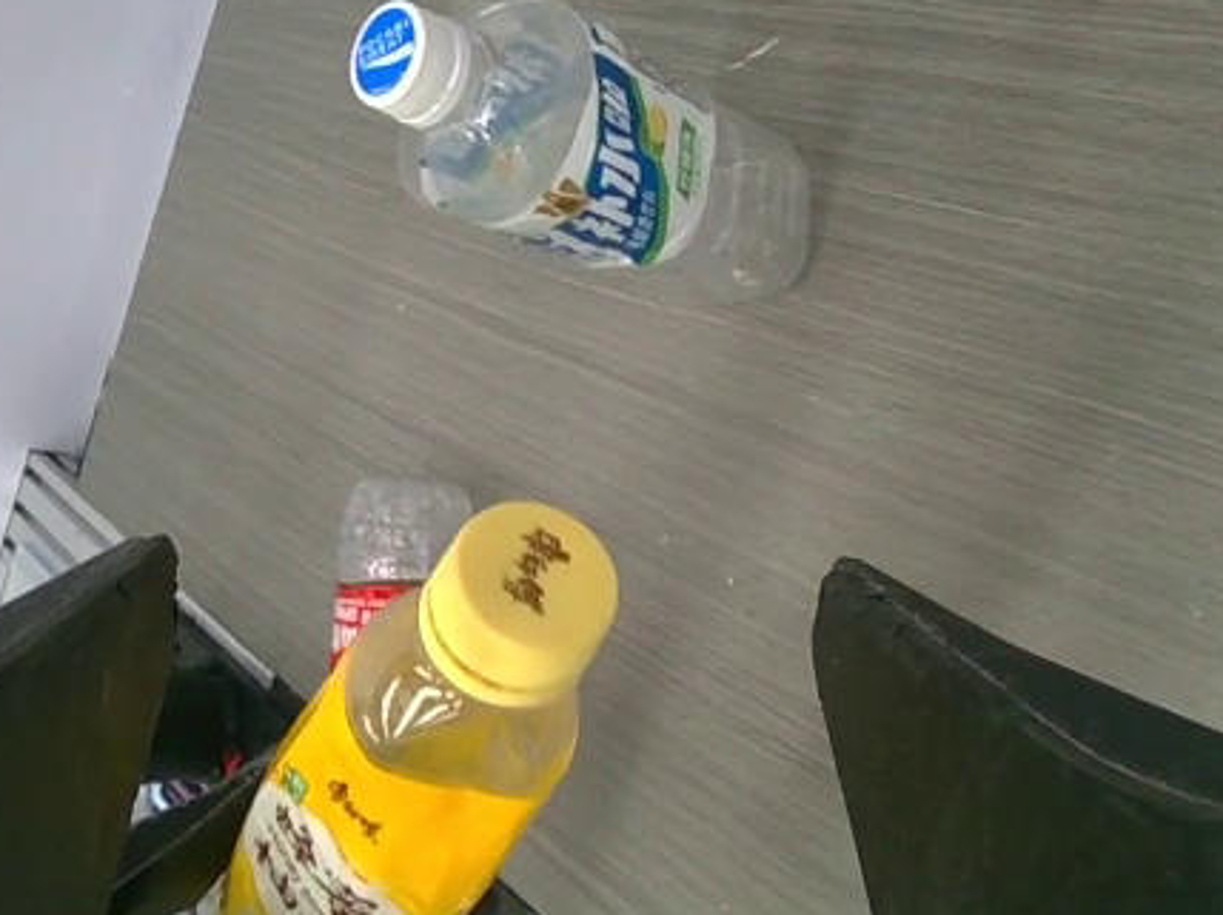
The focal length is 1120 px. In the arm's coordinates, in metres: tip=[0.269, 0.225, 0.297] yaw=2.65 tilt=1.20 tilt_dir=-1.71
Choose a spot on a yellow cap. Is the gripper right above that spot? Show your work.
Yellow cap: at (520, 600)
Going straight down, the gripper lands at: (1086, 625)
Gap right in the image ≈ -0.020 m
Gap up in the image ≈ -0.001 m
Image right, in the arm's axes = (cos(yaw), sin(yaw)) = (cos(2.65), sin(2.65)) = (-0.882, 0.472)
Image up, in the arm's axes = (-sin(yaw), cos(yaw)) = (-0.472, -0.882)
Move = gap right × image right + gap up × image up = -0.020 × (-0.882, 0.472) + (-0.001) × (-0.472, -0.882) = (0.018, -0.009) m
New position = tip + move = (0.269, 0.225) + (0.018, -0.009) = (0.287, 0.216) m
Distance to move = √(0.018² + (-0.009)²) = 0.02012 m
Lined up (within 0.02 m)? 0.02012 ≥ 0.02, so no
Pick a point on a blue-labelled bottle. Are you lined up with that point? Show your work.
Blue-labelled bottle: at (545, 135)
Going straight down, the gripper lands at: (1086, 625)
Gap right in the image ≈ -0.088 m
Gap up in the image ≈ 0.137 m
Image right, in the arm's axes = (cos(yaw), sin(yaw)) = (cos(2.65), sin(2.65)) = (-0.882, 0.472)
Image up, in the arm's axes = (-sin(yaw), cos(yaw)) = (-0.472, -0.882)
Move = gap right × image right + gap up × image up = -0.088 × (-0.882, 0.472) + 0.137 × (-0.472, -0.882) = (0.013, -0.162) m
New position = tip + move = (0.269, 0.225) + (0.013, -0.162) = (0.282, 0.063) m
Distance to move = √(0.013² + (-0.162)²) = 0.163 m
Lined up (within 0.02 m)? 0.163 ≥ 0.02, so no
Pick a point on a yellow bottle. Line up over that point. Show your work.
Yellow bottle: at (394, 805)
Going straight down, the gripper lands at: (1086, 625)
Gap right in the image ≈ -0.062 m
Gap up in the image ≈ -0.038 m
Image right, in the arm's axes = (cos(yaw), sin(yaw)) = (cos(2.65), sin(2.65)) = (-0.882, 0.472)
Image up, in the arm's axes = (-sin(yaw), cos(yaw)) = (-0.472, -0.882)
Move = gap right × image right + gap up × image up = -0.062 × (-0.882, 0.472) + (-0.038) × (-0.472, -0.882) = (0.073, 0.004) m
New position = tip + move = (0.269, 0.225) + (0.073, 0.004) = (0.342, 0.229) m
Distance to move = √(0.073² + 0.004²) = 0.073 m
Lined up before the move (within 0.02 m)? 0.073 ≥ 0.02, so no
